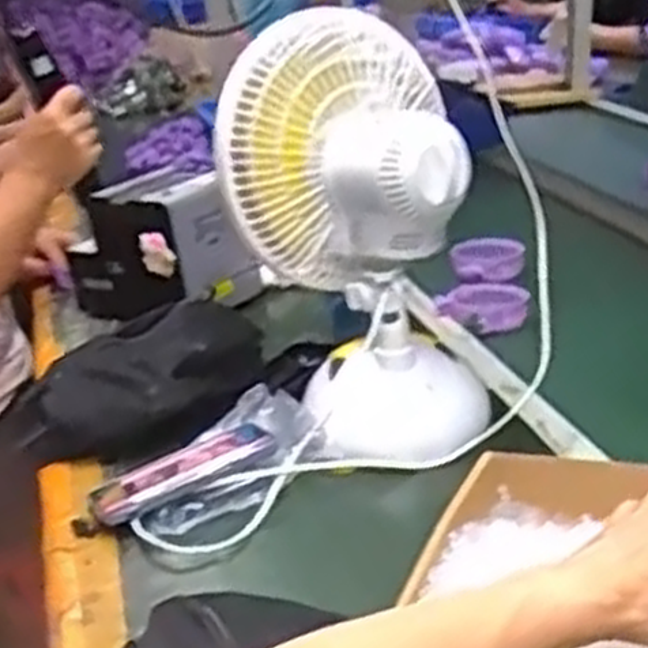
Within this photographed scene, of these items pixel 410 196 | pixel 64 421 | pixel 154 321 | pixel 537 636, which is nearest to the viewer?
pixel 537 636

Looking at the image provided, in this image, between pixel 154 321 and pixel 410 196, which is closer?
pixel 410 196

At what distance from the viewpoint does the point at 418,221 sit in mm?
818

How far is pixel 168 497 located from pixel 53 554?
0.092 m

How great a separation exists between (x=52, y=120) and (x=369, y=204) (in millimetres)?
513

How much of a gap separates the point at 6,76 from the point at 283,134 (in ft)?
5.885

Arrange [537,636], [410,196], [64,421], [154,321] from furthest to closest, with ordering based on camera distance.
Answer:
[154,321] → [64,421] → [410,196] → [537,636]

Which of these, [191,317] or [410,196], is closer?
[410,196]

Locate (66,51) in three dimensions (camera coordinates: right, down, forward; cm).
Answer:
(-62.3, -65.3, 280.2)

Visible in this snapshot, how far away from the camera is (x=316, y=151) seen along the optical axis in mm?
845

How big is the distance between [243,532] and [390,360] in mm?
186

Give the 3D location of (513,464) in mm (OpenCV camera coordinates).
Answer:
(127, 94, 705)

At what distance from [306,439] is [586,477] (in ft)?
0.790

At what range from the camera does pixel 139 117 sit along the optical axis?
8.320ft

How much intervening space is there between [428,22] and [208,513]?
212.5 cm

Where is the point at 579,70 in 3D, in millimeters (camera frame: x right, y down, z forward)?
(547, -535, 2347)

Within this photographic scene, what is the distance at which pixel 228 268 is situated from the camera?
1212 mm

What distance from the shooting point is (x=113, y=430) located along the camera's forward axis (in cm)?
91.8

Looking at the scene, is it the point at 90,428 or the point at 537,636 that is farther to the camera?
the point at 90,428

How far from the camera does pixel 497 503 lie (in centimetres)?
70.3

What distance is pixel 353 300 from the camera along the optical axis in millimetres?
885

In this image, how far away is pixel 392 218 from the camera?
0.813 meters

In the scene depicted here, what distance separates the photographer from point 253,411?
939 millimetres
